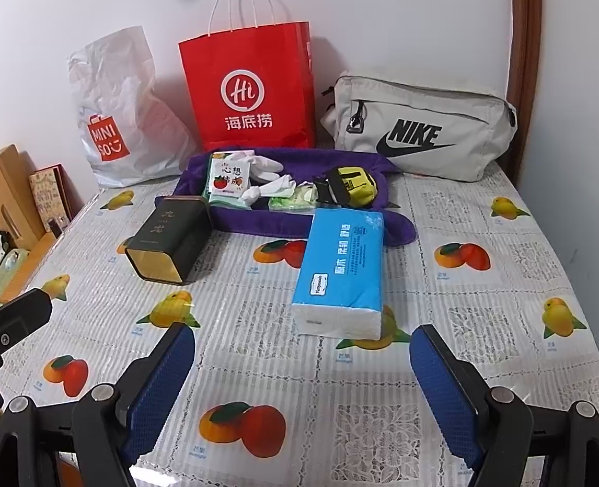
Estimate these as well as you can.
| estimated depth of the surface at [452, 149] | 51.3 centimetres |
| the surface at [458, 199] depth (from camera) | 49.9 centimetres |
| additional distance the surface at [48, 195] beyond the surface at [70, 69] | 37.1 centimetres |
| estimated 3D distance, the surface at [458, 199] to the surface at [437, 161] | 8.1 centimetres |
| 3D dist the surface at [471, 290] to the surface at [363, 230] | 16.0 centimetres |
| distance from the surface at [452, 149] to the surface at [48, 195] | 111.9 centimetres |
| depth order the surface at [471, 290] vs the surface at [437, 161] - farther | the surface at [437, 161] |
